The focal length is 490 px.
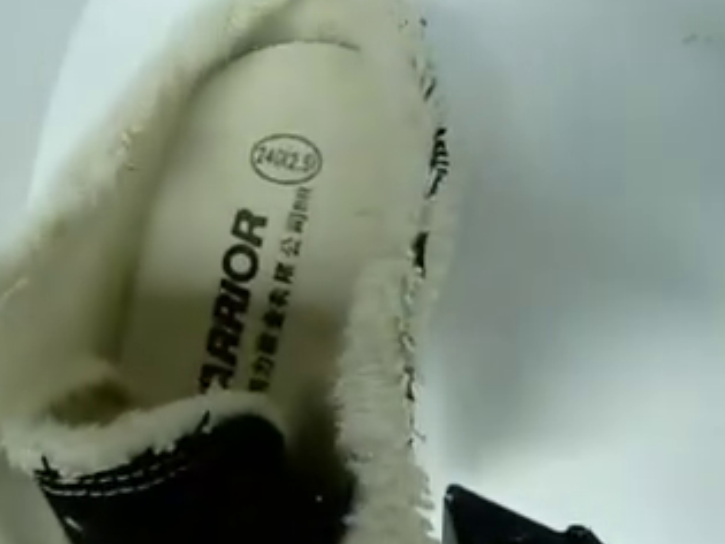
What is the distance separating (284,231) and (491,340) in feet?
0.197

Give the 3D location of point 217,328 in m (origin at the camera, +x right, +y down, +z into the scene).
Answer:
(-0.035, 0.013, 0.112)

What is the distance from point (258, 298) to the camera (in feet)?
0.368

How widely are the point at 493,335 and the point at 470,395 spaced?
0.67 inches

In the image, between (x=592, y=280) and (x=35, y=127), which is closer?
(x=592, y=280)

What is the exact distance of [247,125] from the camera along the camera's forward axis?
11.3cm

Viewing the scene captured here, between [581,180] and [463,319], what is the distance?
51 millimetres

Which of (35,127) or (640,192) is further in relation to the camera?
(35,127)

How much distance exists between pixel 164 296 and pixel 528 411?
9.9cm

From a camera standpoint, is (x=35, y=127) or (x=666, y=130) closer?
(x=666, y=130)

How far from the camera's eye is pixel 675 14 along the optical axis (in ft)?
0.404

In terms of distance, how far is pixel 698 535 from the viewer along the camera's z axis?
11.2 centimetres

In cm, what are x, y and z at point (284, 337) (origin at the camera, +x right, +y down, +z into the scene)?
(-1.8, 1.5, 11.1)

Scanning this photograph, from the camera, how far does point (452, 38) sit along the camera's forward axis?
132 millimetres

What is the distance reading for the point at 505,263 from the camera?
0.412 feet

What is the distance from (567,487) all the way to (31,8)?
235mm

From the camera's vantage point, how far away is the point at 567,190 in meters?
0.125

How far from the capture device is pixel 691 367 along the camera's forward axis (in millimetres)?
117

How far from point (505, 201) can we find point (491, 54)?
45 mm

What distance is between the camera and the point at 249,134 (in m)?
0.113

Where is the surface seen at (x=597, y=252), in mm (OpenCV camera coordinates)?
(64, -6, 123)
